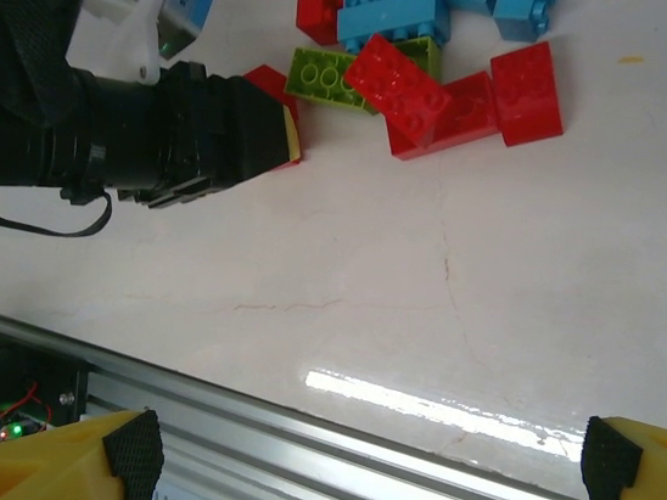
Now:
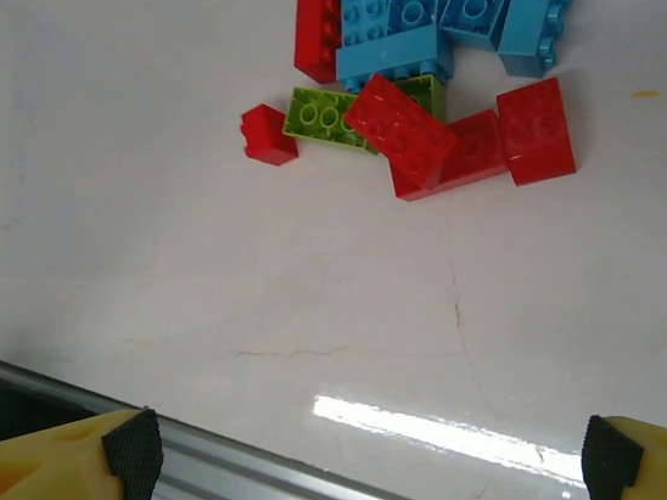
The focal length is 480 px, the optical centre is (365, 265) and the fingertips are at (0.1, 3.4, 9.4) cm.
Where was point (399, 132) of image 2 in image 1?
[396, 91]
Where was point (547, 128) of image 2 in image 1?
[536, 91]
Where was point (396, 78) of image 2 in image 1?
[394, 39]
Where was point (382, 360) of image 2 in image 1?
[374, 314]
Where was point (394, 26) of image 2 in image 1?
out of view
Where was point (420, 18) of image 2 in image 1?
out of view
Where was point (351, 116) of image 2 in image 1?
[350, 74]
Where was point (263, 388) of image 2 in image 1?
[259, 341]
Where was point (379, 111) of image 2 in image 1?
[377, 70]
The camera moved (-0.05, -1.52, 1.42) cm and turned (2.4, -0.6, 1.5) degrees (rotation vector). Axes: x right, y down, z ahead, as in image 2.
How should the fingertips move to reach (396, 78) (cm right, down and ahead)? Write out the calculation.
Match in image 1: (394, 39)
Lens distortion: small
With the camera's turn undone = (394, 39) rotated by (-2.4, 0.6, -1.5) degrees = (393, 62)
Parallax in y = 62 - 78 = -16 px
Pixels from centre = 62 - 265 = -203 px
Depth = (focal length × move down - pixels from centre × move ahead) / parallax = (480 × (-1.52) - (-203) × 1.42) / (-16) = (-729.6 - (-288.26)) / (-16) = -441.34 / (-16) = 27.6 cm
Right of the camera = (x - centre x) × depth / focal length = (396 - 365) × 27.6 / 480 = 1.8 cm
Down from the camera = (y - centre y) × depth / focal length = (78 - 265) × 27.6 / 480 = -10.8 cm
Offset = (right, down, depth) - fingertips = (1.8, -10.8, 27.6) - (0.1, 3.4, 9.4) = (1.7, -14.2, 18.2) cm
If I closed now, would that point be between the fingertips? no
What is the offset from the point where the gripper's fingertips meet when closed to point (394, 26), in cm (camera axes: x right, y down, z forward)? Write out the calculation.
Match in image 1: out of view, so can't triangulate
Estimated depth ≈ 28.4 cm
Right of the camera ≈ 1.8 cm
Down from the camera ≈ -14.3 cm
Offset = (right, down, depth) - fingertips = (1.8, -14.3, 28.4) - (0.1, 3.4, 9.4) = (1.7, -17.7, 19.0) cm
If I closed now, would that point be between the fingertips? no
